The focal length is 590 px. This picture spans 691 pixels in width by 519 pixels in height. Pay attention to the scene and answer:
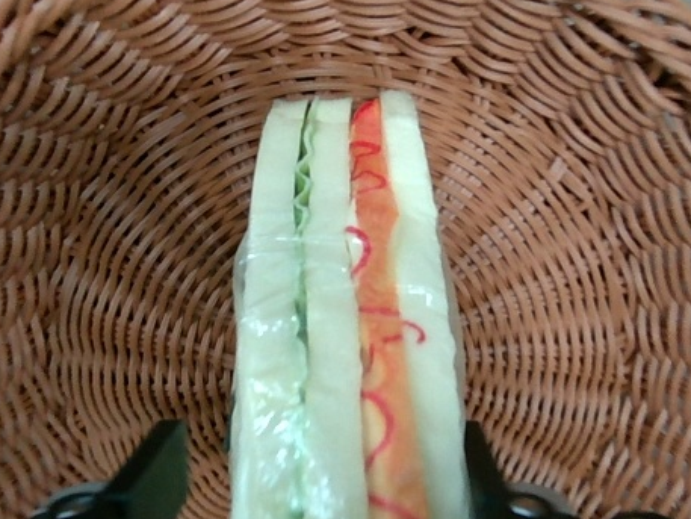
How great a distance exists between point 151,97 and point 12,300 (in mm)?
85

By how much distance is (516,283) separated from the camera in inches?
8.33

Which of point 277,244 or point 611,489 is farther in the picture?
point 611,489

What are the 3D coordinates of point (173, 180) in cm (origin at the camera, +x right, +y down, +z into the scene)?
(-6.0, -2.7, 20.6)

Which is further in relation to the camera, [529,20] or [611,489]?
[611,489]

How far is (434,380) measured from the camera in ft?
0.438

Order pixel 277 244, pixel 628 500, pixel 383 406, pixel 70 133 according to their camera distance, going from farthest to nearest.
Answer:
1. pixel 628 500
2. pixel 70 133
3. pixel 277 244
4. pixel 383 406

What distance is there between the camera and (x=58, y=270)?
215mm

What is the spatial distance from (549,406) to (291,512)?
137mm

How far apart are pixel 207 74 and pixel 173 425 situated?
0.113 metres

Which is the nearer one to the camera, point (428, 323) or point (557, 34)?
point (428, 323)

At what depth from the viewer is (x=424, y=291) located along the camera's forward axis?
0.473 feet

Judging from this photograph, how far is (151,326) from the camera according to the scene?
8.42 inches

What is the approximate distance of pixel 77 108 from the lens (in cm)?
18.4

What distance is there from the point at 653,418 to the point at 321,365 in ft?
0.491

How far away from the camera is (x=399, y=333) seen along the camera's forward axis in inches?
5.40

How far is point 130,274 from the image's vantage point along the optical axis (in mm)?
211

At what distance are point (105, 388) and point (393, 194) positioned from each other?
0.136m

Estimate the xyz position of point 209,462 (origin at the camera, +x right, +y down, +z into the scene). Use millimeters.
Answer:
(-52, 78, 228)

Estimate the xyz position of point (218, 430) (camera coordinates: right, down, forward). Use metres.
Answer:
(-0.048, 0.065, 0.225)

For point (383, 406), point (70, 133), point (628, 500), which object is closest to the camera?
point (383, 406)

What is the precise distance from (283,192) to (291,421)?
64 mm

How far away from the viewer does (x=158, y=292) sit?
8.45 inches
